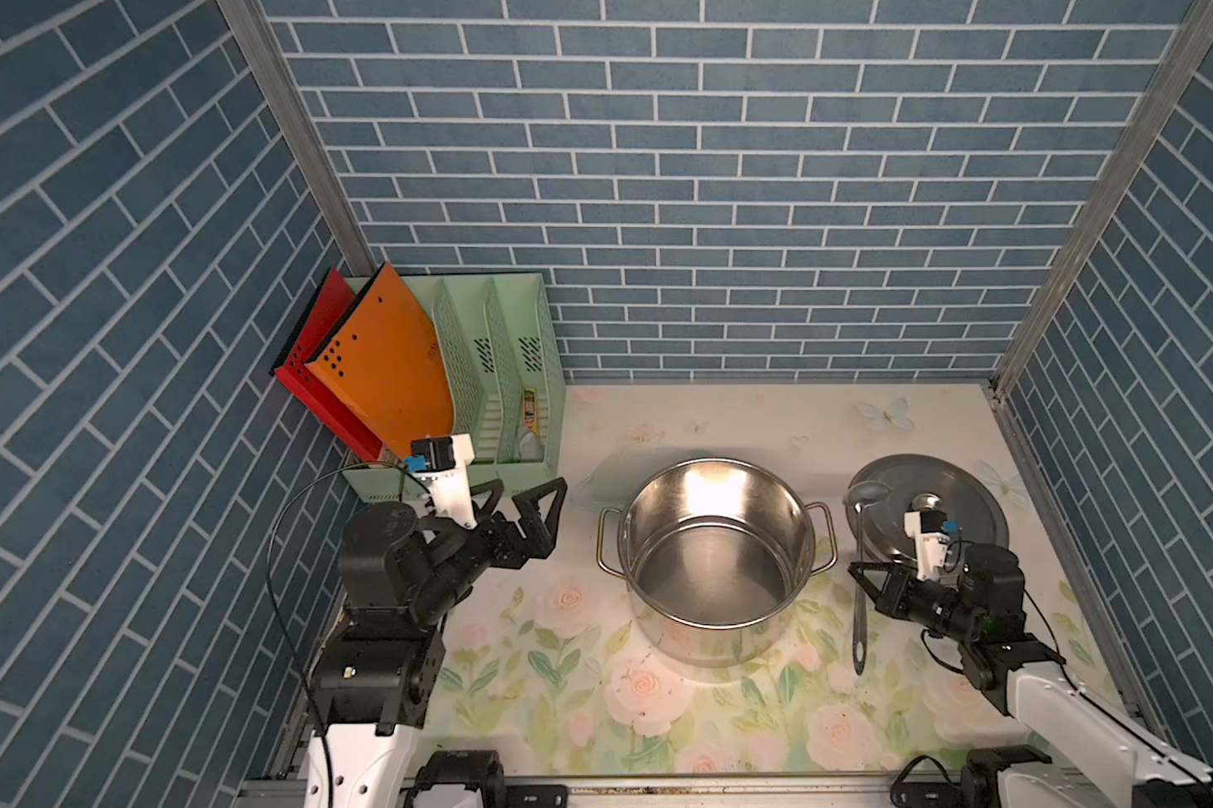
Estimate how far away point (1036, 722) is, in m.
0.585
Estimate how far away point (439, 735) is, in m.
0.816
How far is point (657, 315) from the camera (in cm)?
113.7
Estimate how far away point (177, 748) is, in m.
0.672
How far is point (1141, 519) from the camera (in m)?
0.901
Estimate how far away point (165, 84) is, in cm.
65.8
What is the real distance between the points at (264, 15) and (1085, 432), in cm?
133.5
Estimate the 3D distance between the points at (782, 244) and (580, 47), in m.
0.418
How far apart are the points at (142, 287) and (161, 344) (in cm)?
6.0
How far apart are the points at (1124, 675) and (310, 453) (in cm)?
125.7
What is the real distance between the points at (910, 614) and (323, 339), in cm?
86.5
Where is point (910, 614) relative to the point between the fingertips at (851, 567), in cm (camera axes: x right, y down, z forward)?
5.0, 4.0, -9.1
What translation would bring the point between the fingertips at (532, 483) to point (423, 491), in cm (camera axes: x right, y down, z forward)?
-7.0, -0.1, -11.8
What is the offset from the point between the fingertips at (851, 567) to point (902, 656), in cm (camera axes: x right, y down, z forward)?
8.2, 13.5, 2.9
